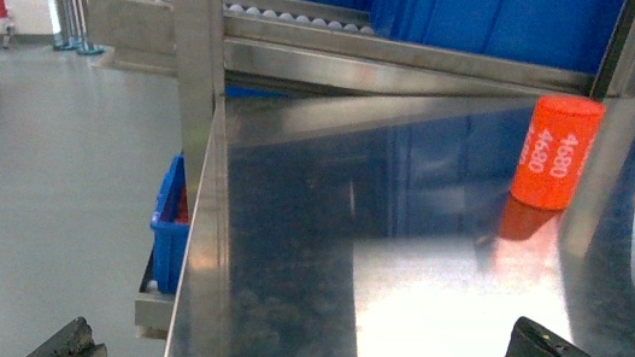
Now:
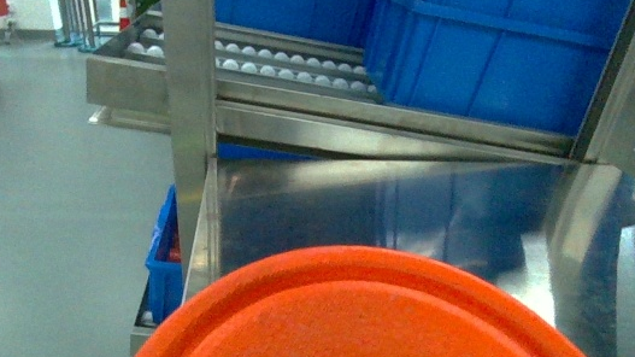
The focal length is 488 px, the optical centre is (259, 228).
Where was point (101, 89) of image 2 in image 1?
[104, 29]
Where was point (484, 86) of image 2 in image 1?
[500, 23]
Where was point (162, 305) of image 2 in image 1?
[167, 273]
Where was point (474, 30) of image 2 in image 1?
out of view
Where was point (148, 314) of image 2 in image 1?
[153, 282]
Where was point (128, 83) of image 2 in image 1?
[131, 19]
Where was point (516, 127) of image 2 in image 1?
[534, 64]
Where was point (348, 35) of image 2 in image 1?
out of view
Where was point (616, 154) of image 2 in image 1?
out of view
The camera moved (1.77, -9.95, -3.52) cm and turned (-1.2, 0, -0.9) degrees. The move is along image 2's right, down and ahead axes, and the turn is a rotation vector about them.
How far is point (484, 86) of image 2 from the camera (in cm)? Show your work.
Match in image 1: (500, 23)
Lens distortion: small
Without the rotation = (500, 23) rotated by (1.2, 0, 0.9) degrees = (505, 15)
Shift in y = 15 - 86 = -71 px
Pixels from centre = 15 - 228 = -213 px
Depth = (focal length · move down - pixels from centre · move ahead) / shift = (488 · (-9.95) - (-213) · (-3.52)) / (-71) = (-4855.6 - 749.76) / (-71) = -5605.36 / (-71) = 78.9 cm
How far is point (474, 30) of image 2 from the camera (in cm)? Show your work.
Match in image 1: out of view, so can't triangulate
Depth by eye ≈ 73.2 cm
